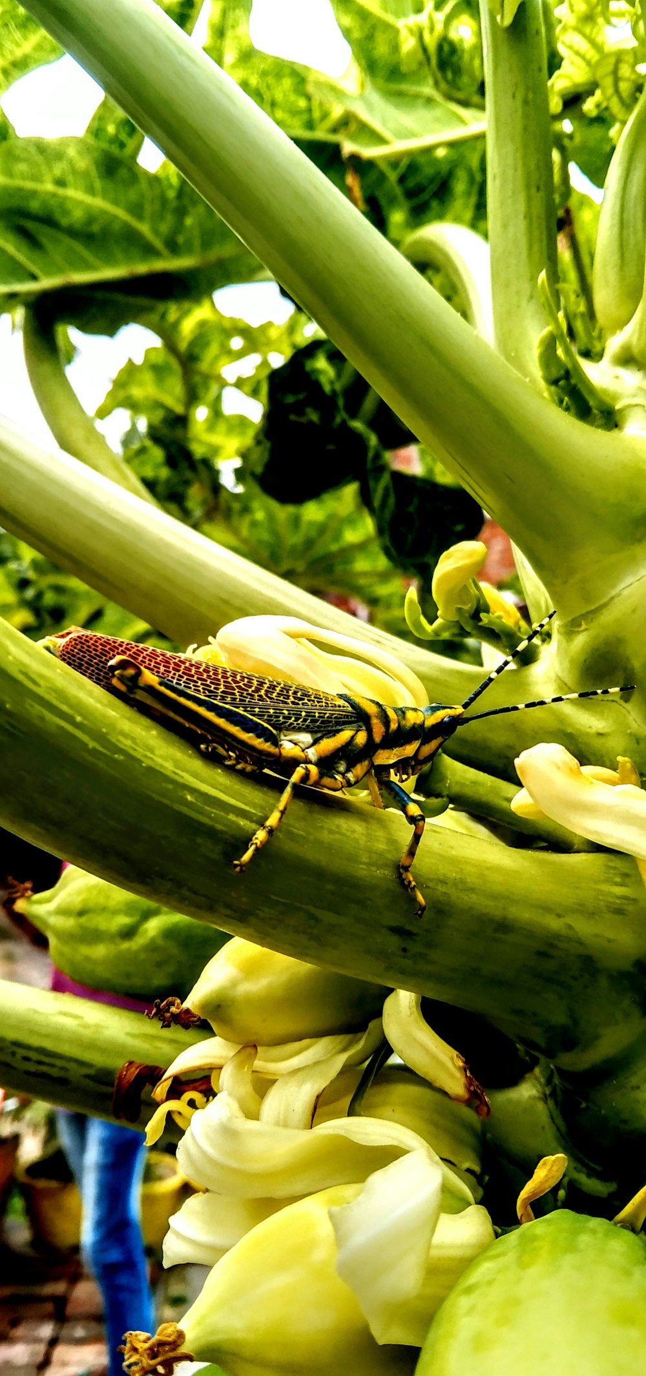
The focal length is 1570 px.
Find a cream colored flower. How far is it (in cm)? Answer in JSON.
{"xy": [311, 660], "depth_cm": 21.9}
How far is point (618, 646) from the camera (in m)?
0.250
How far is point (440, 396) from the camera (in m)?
0.240
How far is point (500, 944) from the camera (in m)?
0.210
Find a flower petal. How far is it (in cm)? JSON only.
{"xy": [296, 1154], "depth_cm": 21.0}
